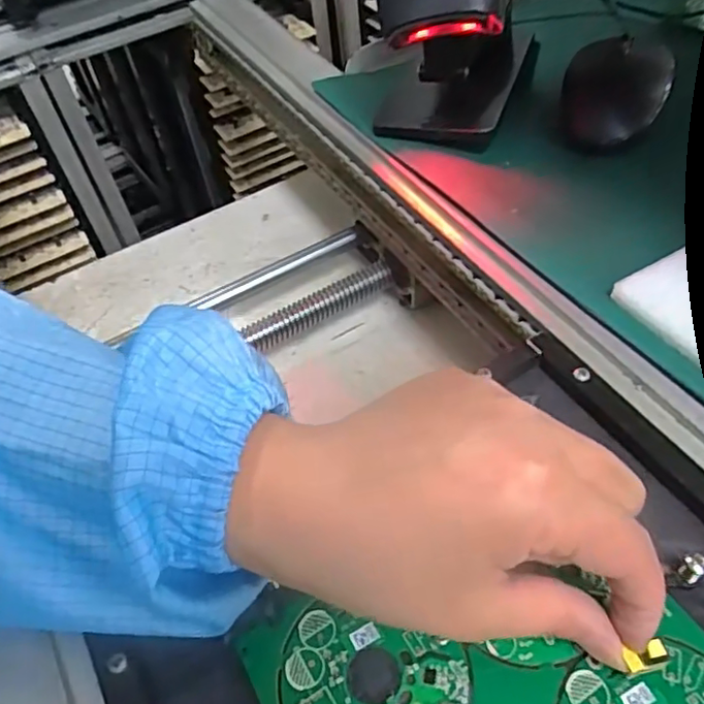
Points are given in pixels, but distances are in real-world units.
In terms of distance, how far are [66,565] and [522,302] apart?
9.36 inches

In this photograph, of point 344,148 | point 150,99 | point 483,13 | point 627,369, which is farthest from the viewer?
point 150,99

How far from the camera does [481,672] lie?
0.22 meters

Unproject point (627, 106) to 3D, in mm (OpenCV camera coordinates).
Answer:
(164, -146, 373)

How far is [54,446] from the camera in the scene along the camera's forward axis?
212 mm

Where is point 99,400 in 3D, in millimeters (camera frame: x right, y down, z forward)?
(-88, 17, 219)

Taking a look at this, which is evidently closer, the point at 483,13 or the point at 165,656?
the point at 165,656

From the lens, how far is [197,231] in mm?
551

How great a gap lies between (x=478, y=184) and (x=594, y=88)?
3.77 inches

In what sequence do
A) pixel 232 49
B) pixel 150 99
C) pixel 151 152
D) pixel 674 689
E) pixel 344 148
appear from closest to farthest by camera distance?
pixel 674 689, pixel 344 148, pixel 232 49, pixel 150 99, pixel 151 152

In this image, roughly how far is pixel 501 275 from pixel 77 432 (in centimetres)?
22.2

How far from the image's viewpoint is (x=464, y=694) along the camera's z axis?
21.8 cm

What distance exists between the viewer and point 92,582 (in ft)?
0.71

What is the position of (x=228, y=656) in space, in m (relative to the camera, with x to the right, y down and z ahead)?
(-0.046, 0.113, 0.232)

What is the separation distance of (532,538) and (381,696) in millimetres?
91

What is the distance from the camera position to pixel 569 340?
303 mm

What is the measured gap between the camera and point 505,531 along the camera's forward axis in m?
0.18

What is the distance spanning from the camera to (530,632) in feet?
0.67

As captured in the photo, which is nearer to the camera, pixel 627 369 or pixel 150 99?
pixel 627 369

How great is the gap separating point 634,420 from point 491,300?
9.7 cm

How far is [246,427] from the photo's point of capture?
8.17 inches

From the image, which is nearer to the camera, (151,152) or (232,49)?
(232,49)

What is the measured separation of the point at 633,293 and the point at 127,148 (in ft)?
4.64
